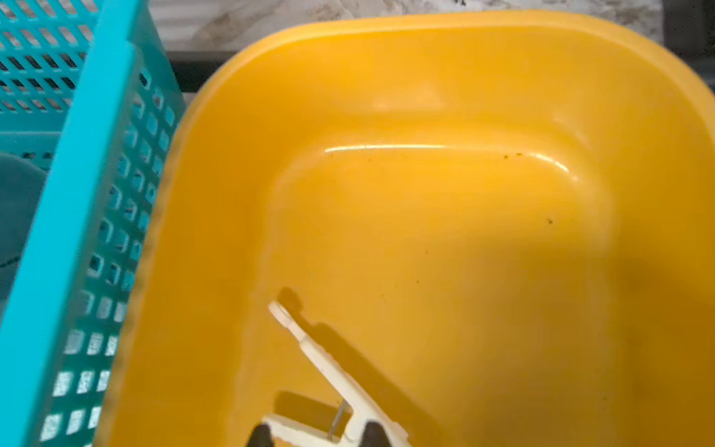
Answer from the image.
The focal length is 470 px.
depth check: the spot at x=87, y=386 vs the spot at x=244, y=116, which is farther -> spot at x=244, y=116
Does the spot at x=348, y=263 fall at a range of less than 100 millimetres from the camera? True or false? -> False.
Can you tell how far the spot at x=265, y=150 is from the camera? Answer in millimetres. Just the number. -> 190
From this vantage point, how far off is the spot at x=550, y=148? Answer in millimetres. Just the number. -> 183
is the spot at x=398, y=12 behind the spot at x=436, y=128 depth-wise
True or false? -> True.
